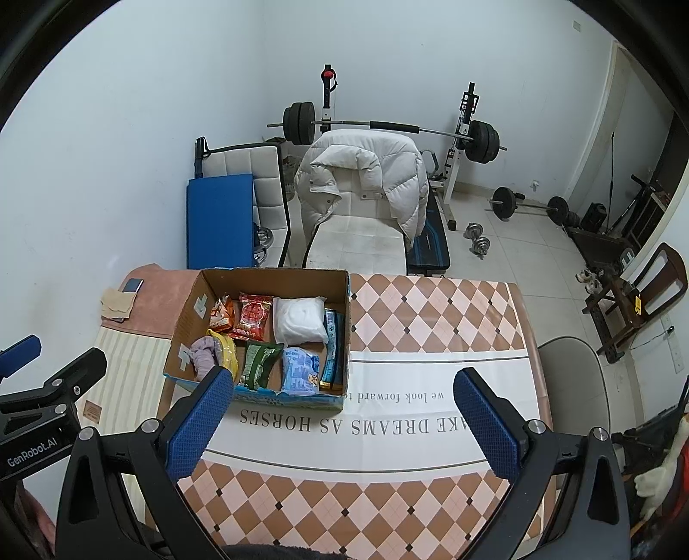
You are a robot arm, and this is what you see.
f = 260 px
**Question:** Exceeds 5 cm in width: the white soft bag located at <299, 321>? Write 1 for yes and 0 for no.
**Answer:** 1

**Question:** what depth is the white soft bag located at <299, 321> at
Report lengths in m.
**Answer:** 0.525

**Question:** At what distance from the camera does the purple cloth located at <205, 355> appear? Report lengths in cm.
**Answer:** 48.9

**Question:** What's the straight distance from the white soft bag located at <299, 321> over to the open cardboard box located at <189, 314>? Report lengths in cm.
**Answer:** 25.0

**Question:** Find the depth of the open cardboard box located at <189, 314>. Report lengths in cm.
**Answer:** 50.7

